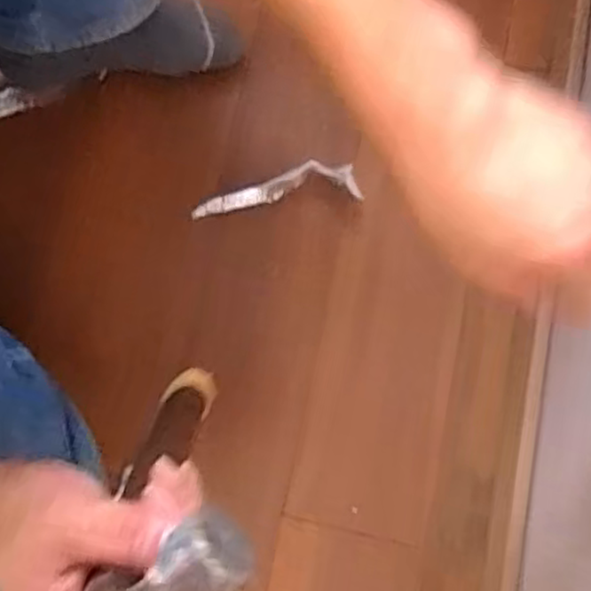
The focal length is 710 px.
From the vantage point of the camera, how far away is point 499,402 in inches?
25.54

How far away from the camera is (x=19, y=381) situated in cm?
52.1

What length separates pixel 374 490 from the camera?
0.650 metres

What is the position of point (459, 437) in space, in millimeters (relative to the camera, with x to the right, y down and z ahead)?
(144, 121, 649)

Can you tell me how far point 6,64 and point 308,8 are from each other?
444mm

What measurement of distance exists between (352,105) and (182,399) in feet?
0.900

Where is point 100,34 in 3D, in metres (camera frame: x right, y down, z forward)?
(-0.167, -0.223, 0.576)

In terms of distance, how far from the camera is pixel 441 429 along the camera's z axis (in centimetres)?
65.6

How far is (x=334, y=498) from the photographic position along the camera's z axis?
2.149 feet

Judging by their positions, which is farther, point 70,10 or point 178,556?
point 70,10

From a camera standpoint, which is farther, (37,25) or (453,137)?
(37,25)

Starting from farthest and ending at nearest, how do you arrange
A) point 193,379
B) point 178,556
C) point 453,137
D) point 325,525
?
point 325,525 → point 193,379 → point 453,137 → point 178,556

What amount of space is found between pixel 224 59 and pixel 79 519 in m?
0.492

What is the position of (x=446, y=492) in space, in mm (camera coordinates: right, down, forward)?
(129, 164, 637)

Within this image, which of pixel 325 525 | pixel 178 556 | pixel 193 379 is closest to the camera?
pixel 178 556

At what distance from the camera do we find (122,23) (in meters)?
0.578

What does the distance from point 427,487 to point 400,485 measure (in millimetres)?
23

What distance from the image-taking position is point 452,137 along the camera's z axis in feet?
0.980

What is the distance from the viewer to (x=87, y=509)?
12.39 inches

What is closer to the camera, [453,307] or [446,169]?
[446,169]

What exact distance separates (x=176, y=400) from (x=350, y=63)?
0.965 ft

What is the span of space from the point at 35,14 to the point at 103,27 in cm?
5.5

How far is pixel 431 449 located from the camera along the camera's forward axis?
25.69 inches
